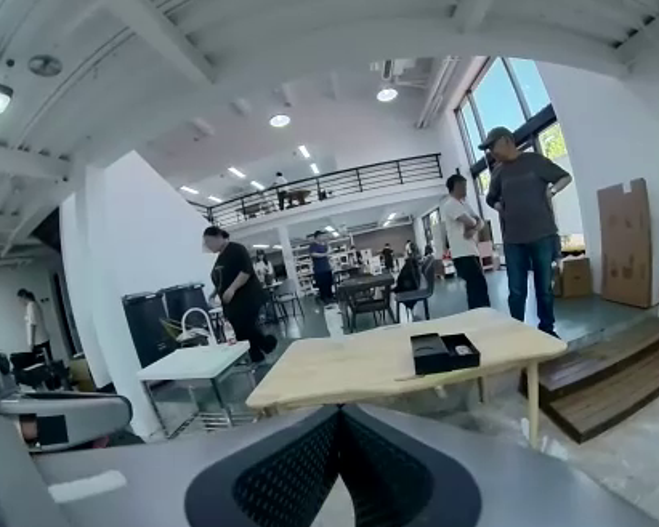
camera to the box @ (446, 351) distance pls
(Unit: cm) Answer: Approximately 82 cm
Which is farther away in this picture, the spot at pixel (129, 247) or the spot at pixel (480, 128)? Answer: The spot at pixel (480, 128)
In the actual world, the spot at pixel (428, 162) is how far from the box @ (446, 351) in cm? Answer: Approximately 692 cm
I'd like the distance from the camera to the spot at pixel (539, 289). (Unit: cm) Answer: Approximately 147 cm
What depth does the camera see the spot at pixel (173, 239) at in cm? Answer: Approximately 366 cm
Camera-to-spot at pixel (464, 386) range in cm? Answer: Approximately 163 cm
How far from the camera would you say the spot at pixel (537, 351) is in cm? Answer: Approximately 72 cm
